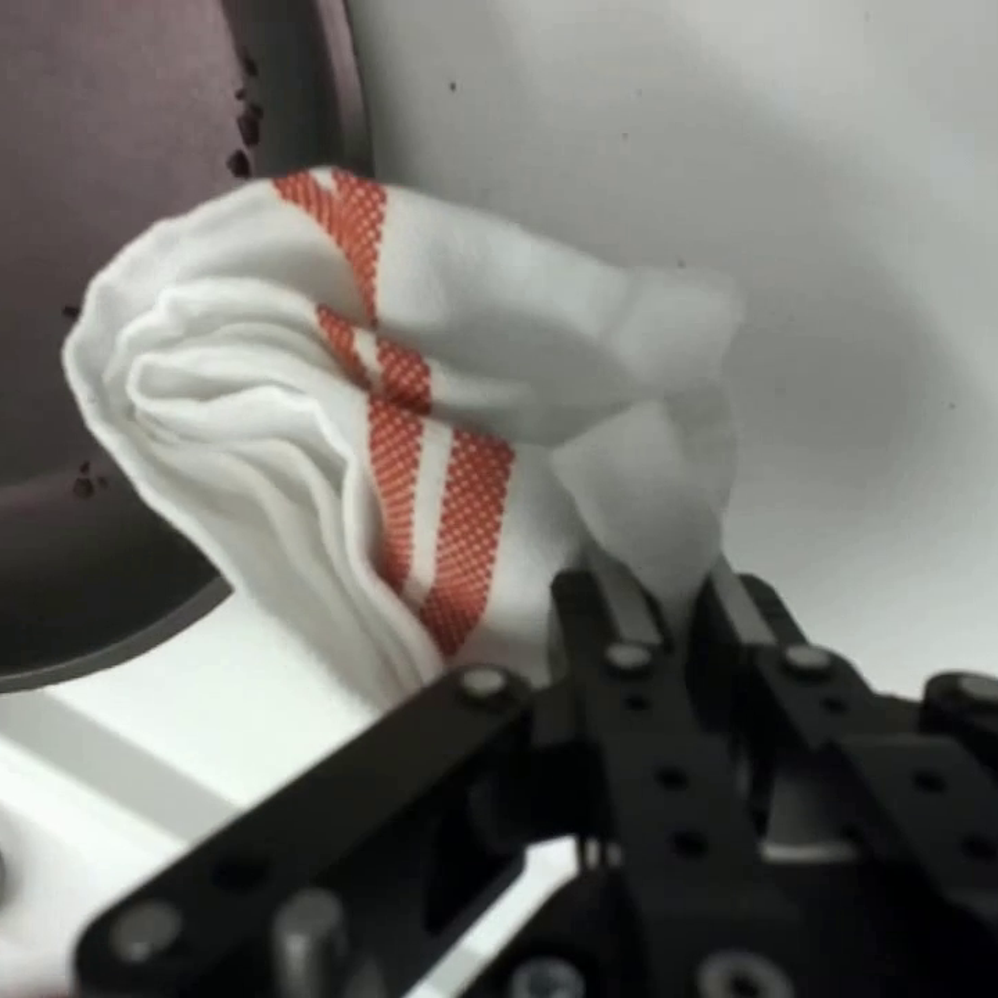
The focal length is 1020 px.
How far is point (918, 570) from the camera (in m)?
0.314
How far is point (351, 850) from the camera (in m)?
0.094
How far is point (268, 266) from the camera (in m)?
0.163
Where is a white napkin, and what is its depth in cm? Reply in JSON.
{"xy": [405, 404], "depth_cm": 16.1}
